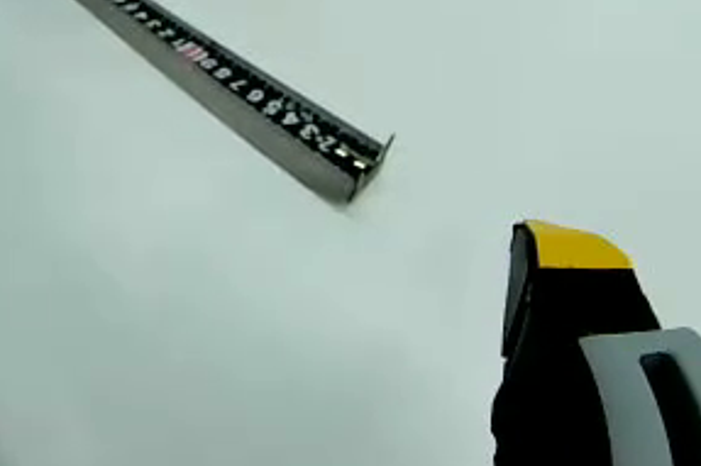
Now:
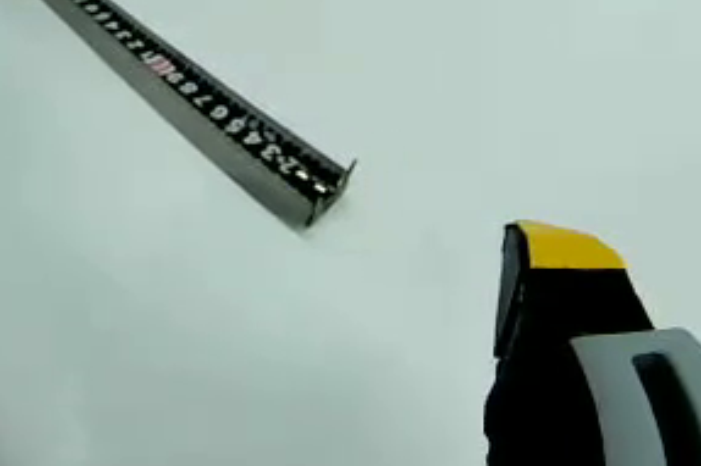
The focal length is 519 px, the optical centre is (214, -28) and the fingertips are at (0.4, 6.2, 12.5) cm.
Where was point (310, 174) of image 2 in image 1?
[349, 151]
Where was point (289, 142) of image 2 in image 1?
[326, 122]
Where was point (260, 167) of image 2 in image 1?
[299, 146]
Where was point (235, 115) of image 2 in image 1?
[272, 98]
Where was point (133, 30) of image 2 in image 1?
[162, 19]
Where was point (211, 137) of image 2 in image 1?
[249, 120]
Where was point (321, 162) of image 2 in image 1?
[359, 139]
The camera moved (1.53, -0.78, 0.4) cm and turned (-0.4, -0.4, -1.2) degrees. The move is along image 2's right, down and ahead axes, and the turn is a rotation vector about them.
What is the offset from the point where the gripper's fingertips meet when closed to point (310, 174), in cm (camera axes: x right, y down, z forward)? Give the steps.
Same point in image 1: (349, 151)
Lens distortion: large, but it mostly cancels out here
Without the rotation = (349, 151) rotated by (0.4, 0.4, 1.2) degrees = (349, 150)
Shift in x = 349 − 310 = 39 px
Pixels from centre = 349 − 214 = 135 px
Depth = (focal length × move right − pixels from centre × move ahead) / shift = (519 × 1.53 − 135 × 0.4) / 39 = (794.07 − 54) / 39 = 740.07 / 39 = 19.0 cm
Right of the camera ≈ 3.8 cm
Down from the camera ≈ 7.9 cm
From the fingertips = (right, down, depth) − fingertips = (3.8, 7.9, 19.0) − (0.4, 6.2, 12.5) = (3.4, 1.7, 6.5) cm
Would closing now pinch that exact spot? no
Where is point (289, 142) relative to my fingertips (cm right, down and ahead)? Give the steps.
Same point in image 1: (326, 122)
Lens distortion: small
Without the rotation = (326, 122) rotated by (0.4, 0.4, 1.2) degrees = (326, 121)
Shift in x = 326 − 289 = 37 px
Pixels from centre = 326 − 214 = 112 px
Depth = (focal length × move right − pixels from centre × move ahead) / shift = (519 × 1.53 − 112 × 0.4) / 37 = (794.07 − 44.8) / 37 = 749.27 / 37 = 20.3 cm
Right of the camera ≈ 3.1 cm
Down from the camera ≈ 6.9 cm
From the fingertips = (right, down, depth) − fingertips = (3.1, 6.9, 20.3) − (0.4, 6.2, 12.5) = (2.7, 0.7, 7.8) cm
Would closing now pinch that exact spot? no
